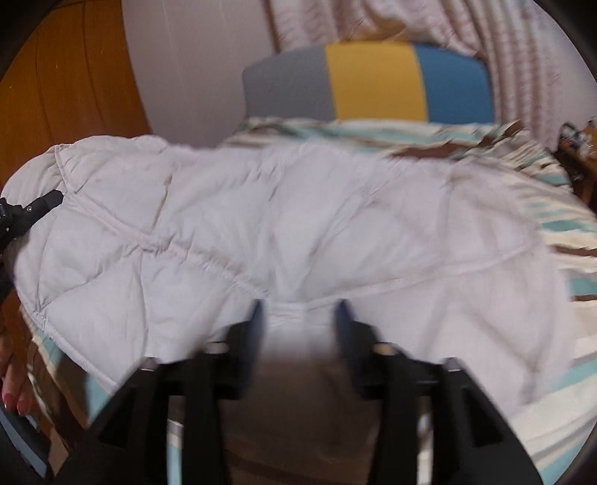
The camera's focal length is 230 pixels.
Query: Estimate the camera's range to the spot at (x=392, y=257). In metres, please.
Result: about 0.161 metres
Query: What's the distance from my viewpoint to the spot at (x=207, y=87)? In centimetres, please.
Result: about 106.2 centimetres
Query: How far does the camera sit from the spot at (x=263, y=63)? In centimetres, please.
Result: about 75.8 centimetres
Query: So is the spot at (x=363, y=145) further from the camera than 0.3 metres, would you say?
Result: yes
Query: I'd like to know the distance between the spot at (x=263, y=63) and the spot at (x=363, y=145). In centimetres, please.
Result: about 59.7 centimetres
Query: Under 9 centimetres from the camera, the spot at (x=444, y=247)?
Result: no
